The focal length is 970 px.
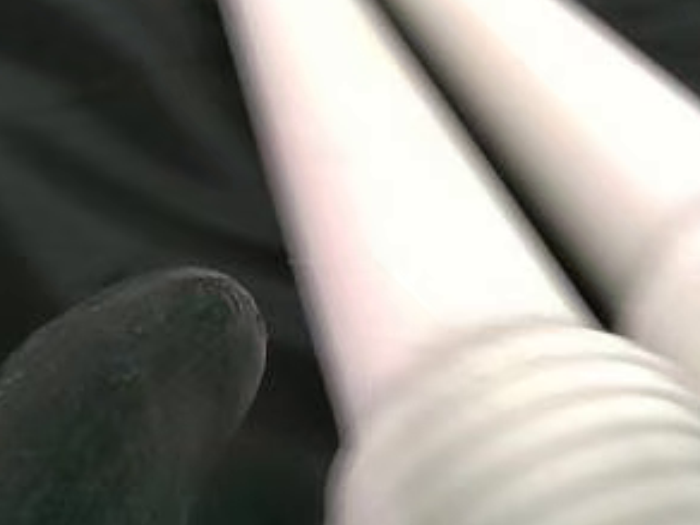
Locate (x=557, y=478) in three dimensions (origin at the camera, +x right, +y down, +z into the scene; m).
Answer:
(0.020, 0.021, 0.094)

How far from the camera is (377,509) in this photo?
0.100 meters

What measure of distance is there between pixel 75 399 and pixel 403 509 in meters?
0.038

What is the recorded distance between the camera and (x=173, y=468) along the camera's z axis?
3.13 inches

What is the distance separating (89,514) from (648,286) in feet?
0.277

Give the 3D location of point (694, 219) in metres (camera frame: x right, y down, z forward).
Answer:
(0.047, -0.006, 0.127)

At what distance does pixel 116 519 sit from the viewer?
68 mm

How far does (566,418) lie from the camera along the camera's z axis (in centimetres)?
9.9

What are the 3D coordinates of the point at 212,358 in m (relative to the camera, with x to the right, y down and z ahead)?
(-0.012, 0.009, 0.090)

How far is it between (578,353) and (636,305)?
0.026m

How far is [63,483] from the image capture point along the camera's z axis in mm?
67

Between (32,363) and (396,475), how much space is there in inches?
1.63

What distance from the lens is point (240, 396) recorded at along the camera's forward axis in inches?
3.94

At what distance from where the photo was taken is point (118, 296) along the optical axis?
0.090 m

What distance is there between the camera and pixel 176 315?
3.45 inches

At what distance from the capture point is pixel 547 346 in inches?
4.27
